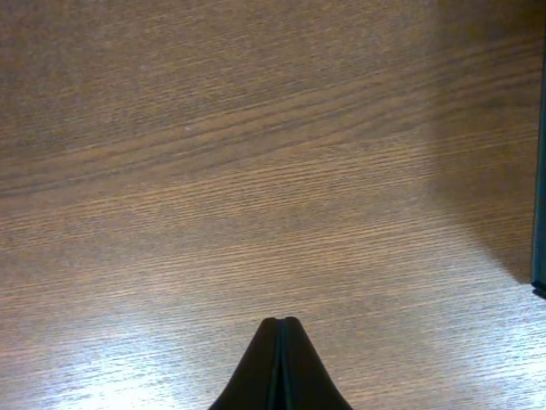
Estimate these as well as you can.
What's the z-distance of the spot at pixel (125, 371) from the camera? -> Maybe 25 cm.
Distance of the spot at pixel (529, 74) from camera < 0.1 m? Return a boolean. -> False
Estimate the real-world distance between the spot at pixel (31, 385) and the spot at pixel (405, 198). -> That's roughly 29 cm.
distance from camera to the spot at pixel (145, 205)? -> That's 24 cm.
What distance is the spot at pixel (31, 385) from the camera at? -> It's 26 cm away.
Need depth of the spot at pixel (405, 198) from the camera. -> 22 cm from the camera.
